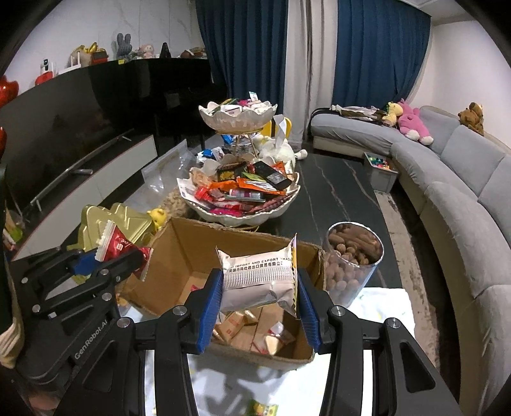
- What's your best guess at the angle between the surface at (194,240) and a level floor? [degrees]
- ~90°.
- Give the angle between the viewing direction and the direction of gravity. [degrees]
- ~53°.
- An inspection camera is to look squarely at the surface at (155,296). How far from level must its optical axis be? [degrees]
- ~0°.
